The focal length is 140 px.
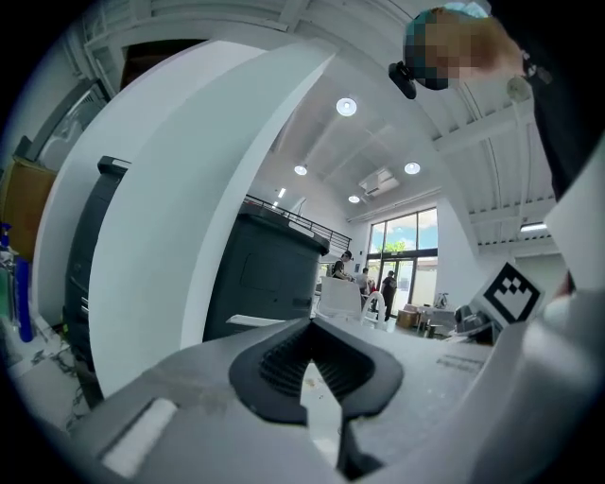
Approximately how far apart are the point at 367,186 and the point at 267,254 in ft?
17.837

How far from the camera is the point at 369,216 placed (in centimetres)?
594.8

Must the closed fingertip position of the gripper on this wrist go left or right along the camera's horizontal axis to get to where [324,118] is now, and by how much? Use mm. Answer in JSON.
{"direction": "right", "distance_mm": 543}

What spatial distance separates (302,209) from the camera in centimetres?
595.7

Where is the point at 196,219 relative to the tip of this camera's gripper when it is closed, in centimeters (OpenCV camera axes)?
(-17.5, -9.2, 7.4)

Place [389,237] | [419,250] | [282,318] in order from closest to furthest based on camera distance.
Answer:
1. [282,318]
2. [419,250]
3. [389,237]

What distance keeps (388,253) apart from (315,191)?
3956mm

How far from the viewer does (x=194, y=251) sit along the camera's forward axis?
180 mm

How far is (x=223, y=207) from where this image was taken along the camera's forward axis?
231 mm

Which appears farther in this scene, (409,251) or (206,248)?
(409,251)

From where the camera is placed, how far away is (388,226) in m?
5.287

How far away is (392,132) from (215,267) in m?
4.992

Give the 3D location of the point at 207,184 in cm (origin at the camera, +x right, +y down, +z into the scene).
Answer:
(-15.9, -9.7, 19.4)

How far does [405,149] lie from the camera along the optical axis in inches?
131.48

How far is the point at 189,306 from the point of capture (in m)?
0.180

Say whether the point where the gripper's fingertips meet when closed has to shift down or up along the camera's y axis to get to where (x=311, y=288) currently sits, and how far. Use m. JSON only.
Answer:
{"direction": "down", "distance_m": 0.157}

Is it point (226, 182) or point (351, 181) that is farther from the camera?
point (351, 181)

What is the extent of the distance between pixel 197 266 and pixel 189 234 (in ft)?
0.158

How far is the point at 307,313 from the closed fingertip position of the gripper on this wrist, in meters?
0.599

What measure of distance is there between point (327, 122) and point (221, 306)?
16.444 feet

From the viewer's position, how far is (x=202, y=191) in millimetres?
190

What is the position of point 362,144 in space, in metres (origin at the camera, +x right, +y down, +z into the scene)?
(1.756, -3.139, 3.729)

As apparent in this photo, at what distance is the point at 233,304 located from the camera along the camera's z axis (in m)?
0.444

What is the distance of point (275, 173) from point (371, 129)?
3769mm

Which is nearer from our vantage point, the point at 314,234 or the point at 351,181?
the point at 314,234

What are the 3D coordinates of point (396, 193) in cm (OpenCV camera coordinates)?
(339.6, -194.1, 466.6)

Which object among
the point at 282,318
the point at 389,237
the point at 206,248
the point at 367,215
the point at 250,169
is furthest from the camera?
the point at 367,215
